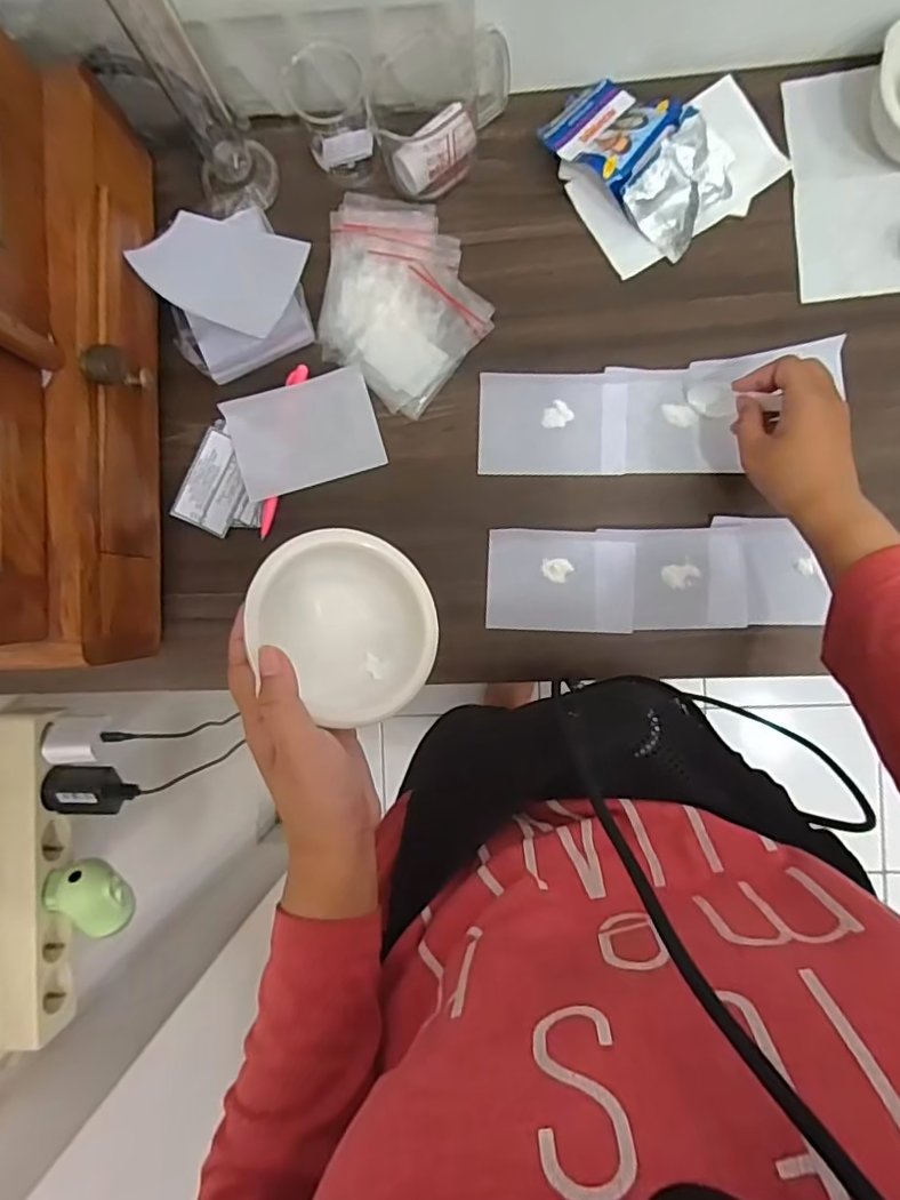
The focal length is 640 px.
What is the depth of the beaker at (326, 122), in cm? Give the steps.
Edge pixels: (311, 43), (362, 183)
Actual size ~ 10.7 cm
Apparent size = sqrt((362 - 311)**2 + (183 - 43)**2) = 149 px
Depth = focal length * actual size / apparent size = 640 * 10.7 / 149 = 46.0 cm
